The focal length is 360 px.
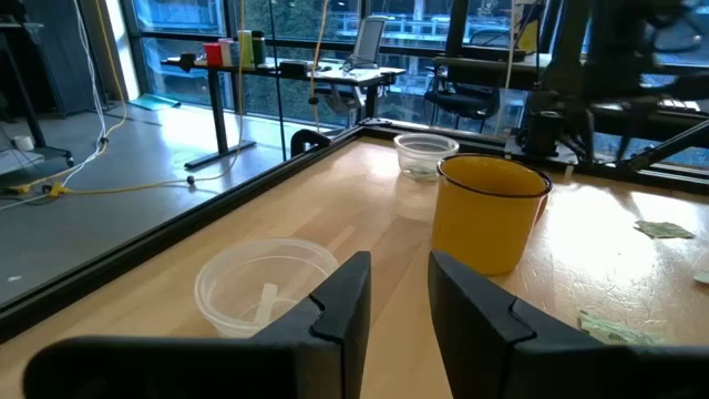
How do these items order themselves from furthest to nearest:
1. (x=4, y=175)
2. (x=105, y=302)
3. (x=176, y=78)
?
(x=176, y=78) > (x=4, y=175) > (x=105, y=302)

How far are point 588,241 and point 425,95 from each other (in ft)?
8.18

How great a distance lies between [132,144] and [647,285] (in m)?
3.69

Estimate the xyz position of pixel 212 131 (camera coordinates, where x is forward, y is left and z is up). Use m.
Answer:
(3.596, 1.466, 0.720)

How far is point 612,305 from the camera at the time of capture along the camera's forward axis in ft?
1.11

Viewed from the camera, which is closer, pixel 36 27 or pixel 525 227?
pixel 525 227

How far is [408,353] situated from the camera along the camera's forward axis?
0.917ft

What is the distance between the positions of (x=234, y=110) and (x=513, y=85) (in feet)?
10.85

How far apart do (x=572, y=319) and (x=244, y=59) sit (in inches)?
90.78

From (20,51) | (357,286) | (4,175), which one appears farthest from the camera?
(20,51)

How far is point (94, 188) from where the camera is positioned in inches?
93.88

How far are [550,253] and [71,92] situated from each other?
4635 millimetres

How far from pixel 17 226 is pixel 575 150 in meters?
2.62

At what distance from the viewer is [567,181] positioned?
0.61 metres

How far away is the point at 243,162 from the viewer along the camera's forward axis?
2.93m

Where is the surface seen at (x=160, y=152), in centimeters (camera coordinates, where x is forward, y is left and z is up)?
(304.5, 169.0, 43.1)

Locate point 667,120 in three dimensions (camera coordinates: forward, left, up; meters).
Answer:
(0.824, -0.720, 0.192)

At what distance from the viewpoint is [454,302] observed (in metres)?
0.08

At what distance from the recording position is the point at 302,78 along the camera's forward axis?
7.038 feet

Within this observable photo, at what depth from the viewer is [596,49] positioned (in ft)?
1.34

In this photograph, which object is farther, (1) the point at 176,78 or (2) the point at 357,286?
(1) the point at 176,78

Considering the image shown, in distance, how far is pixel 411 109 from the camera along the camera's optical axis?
3243 millimetres

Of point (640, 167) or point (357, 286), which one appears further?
point (640, 167)
